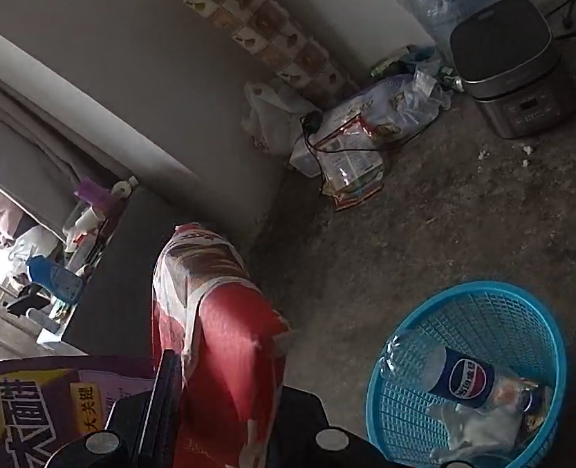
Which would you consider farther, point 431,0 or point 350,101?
point 350,101

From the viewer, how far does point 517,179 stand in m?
0.794

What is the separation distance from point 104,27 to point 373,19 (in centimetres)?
90.4

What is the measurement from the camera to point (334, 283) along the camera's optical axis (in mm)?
1041

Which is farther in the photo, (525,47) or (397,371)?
(525,47)

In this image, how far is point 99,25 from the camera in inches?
47.05

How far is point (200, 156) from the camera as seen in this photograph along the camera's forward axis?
4.548ft

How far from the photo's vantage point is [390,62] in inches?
54.08

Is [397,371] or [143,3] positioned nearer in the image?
[397,371]

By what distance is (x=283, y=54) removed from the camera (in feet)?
4.396

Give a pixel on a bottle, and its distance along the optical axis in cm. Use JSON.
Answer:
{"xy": [465, 375], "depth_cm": 46.5}

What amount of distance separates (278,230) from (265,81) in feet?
2.005

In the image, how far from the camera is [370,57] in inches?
57.57

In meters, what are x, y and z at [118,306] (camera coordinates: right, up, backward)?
(-0.501, -0.216, -1.183)

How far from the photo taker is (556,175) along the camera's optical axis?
28.36 inches

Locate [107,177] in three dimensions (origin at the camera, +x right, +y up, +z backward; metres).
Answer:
(-0.683, 0.225, -1.516)

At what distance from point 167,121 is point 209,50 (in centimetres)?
35.4

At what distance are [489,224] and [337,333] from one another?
1.338 ft
